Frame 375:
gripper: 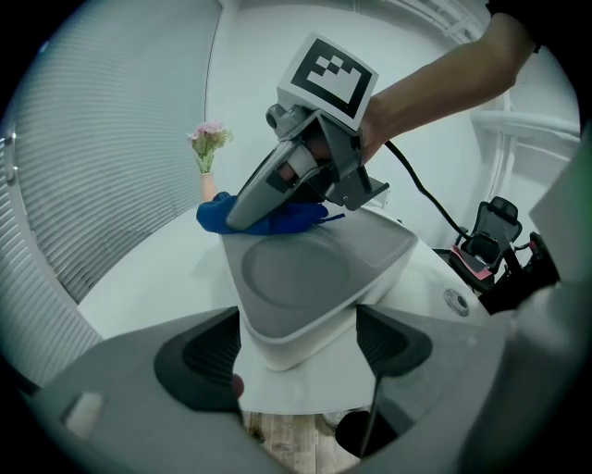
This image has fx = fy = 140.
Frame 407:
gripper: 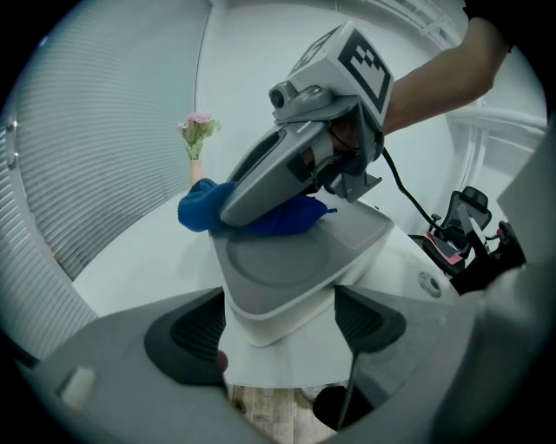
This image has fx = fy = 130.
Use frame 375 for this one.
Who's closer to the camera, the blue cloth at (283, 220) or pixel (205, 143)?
blue cloth at (283, 220)
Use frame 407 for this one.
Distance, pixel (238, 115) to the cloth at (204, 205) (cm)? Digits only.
111.7
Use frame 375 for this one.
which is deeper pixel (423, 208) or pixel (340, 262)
pixel (423, 208)
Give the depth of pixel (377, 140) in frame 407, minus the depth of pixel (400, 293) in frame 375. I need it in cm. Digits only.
-8.2
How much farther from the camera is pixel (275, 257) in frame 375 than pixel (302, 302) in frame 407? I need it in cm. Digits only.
4.3
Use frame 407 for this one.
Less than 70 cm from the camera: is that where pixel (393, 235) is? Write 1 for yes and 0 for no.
1
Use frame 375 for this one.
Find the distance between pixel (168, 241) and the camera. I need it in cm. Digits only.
26.8
